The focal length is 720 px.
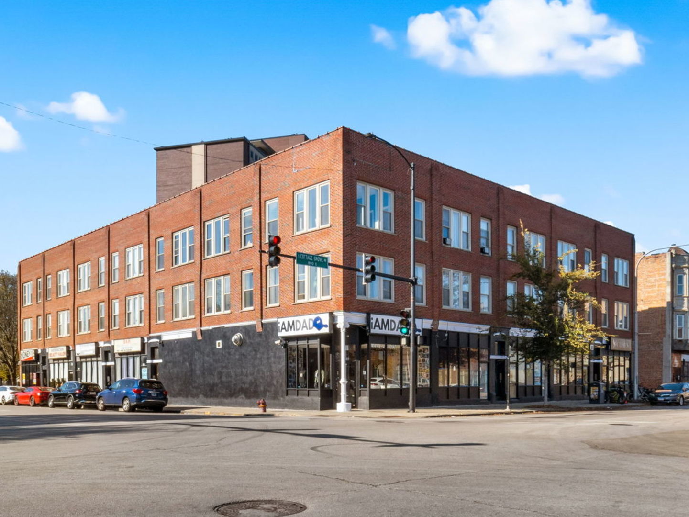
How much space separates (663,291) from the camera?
7051 centimetres

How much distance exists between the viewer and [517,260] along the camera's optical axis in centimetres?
3753

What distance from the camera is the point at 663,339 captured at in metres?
69.1

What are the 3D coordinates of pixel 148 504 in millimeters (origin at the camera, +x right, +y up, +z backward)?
(-2487, -3116, -9171)

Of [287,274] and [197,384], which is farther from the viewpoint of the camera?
[197,384]

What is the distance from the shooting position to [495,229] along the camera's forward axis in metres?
41.8

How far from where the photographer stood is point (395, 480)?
1099cm

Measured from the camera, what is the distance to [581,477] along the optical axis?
1173 cm

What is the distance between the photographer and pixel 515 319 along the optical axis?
4069 centimetres

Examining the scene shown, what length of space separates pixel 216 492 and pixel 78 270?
52393mm

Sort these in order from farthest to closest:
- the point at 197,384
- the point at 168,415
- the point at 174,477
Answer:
1. the point at 197,384
2. the point at 168,415
3. the point at 174,477

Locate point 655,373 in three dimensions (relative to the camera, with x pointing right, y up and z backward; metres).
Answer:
(29.81, -11.04, -69.51)

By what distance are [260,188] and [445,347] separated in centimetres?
1255

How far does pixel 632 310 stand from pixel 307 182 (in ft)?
111

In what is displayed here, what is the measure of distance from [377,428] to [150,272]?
30.5 m

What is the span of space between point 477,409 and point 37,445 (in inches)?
895

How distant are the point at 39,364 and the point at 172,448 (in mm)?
54151

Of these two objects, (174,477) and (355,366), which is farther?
(355,366)

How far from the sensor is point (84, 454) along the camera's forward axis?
1478cm

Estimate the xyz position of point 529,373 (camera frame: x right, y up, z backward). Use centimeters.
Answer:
(1118, -695, -4379)

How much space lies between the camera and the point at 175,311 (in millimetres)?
45215

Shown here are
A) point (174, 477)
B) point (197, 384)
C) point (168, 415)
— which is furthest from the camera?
point (197, 384)

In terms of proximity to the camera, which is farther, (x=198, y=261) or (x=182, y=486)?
(x=198, y=261)
